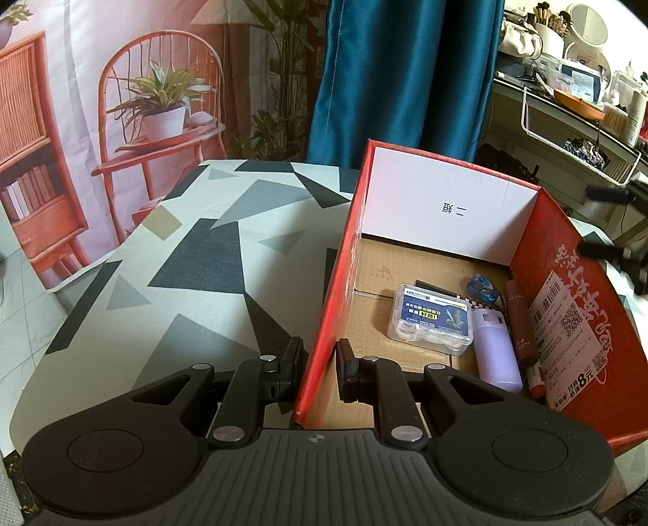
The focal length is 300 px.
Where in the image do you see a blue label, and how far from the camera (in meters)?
(430,319), 0.256 meters

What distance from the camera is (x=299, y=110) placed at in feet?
3.672

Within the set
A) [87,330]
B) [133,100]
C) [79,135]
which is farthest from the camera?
[133,100]

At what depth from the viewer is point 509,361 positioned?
223 millimetres

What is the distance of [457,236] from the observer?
34.6 cm

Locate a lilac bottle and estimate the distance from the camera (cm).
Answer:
(496, 350), 23.2 cm

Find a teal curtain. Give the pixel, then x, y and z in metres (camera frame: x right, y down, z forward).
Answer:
(401, 77), at (0.141, -0.340, 0.427)

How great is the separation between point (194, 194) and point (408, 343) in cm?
39.1

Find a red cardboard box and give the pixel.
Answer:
(567, 259)

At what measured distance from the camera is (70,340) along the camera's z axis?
0.228 m

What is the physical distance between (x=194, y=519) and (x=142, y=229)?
42.1 cm

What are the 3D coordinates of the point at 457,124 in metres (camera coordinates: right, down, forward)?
(0.280, -0.304, 0.513)

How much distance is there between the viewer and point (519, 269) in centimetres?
32.0

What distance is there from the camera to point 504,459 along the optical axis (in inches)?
1.79

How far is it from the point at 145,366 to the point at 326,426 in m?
0.162

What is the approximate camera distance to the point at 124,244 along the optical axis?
0.345 m

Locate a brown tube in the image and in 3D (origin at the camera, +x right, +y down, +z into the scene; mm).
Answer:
[521,320], at (204, 46, 255)

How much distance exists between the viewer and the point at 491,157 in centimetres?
92.6

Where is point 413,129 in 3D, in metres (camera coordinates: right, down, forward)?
(0.179, -0.278, 0.513)

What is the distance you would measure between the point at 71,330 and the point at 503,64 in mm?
1057

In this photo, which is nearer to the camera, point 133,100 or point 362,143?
point 362,143

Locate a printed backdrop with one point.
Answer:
[122, 101]

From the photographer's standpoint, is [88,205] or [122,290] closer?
[122,290]
